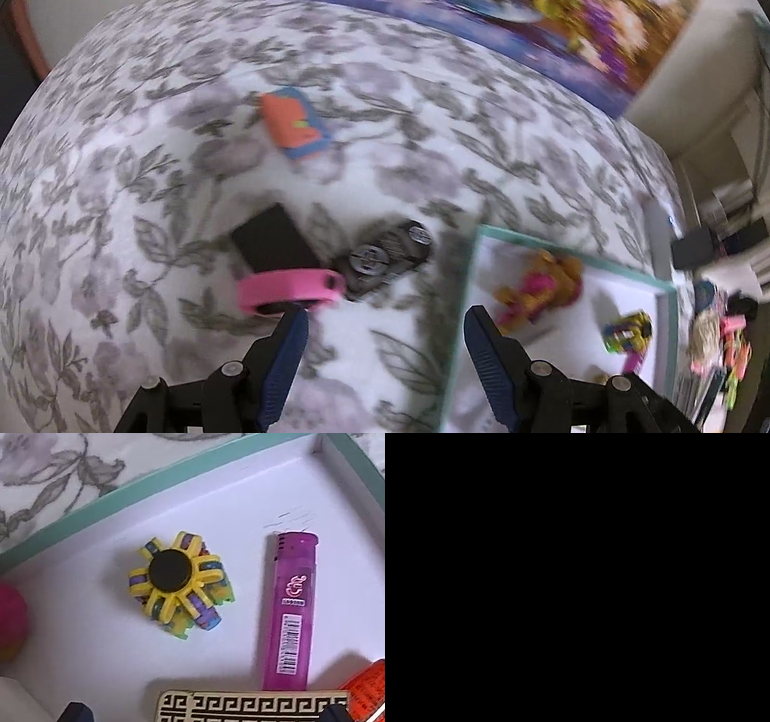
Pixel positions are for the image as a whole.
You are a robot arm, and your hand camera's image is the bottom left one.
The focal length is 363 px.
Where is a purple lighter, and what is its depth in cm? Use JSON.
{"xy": [290, 607], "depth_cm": 15.9}
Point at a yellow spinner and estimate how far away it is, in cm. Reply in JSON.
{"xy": [178, 578], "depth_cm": 13.7}
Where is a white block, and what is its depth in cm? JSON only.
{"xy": [8, 713], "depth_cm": 15.0}
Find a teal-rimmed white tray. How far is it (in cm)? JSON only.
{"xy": [380, 607], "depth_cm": 16.3}
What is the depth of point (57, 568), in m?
0.195
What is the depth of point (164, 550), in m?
0.140
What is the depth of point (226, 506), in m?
0.190
